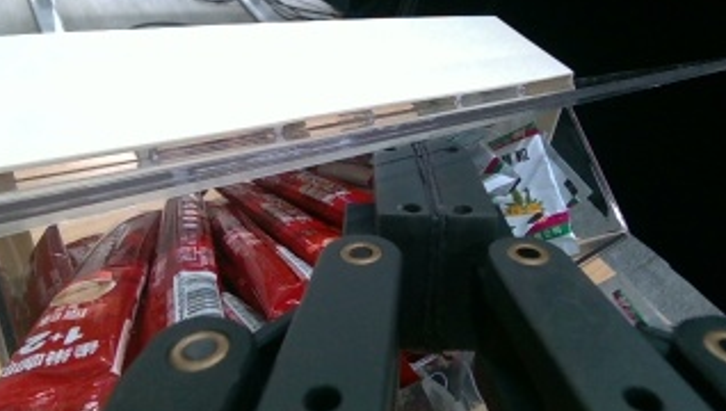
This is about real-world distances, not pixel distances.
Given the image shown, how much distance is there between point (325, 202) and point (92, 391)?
0.113 m

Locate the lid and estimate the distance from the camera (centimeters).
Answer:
(220, 92), 17.4 centimeters

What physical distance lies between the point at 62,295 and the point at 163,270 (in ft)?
0.087

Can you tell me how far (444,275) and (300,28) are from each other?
0.166 m

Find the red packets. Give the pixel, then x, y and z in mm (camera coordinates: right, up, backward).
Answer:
(183, 266), at (-54, -18, -152)

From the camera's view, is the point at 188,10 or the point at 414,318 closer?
the point at 414,318

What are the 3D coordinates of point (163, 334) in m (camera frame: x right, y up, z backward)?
(-0.025, -0.016, -0.063)

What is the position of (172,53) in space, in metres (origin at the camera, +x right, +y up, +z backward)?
(-0.070, 0.056, -0.184)

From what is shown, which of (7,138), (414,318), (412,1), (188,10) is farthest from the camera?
(188,10)

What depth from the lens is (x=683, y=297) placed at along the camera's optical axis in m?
1.420

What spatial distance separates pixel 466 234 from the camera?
8.9 cm

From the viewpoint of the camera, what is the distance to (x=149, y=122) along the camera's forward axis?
0.155 meters

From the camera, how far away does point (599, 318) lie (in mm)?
62

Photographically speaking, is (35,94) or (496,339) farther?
(35,94)

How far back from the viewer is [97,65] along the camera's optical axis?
0.168m

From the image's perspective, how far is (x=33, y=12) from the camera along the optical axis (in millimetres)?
1649

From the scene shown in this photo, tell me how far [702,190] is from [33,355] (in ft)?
4.408

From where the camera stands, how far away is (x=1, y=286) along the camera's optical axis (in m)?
0.128

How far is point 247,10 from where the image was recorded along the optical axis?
2064mm
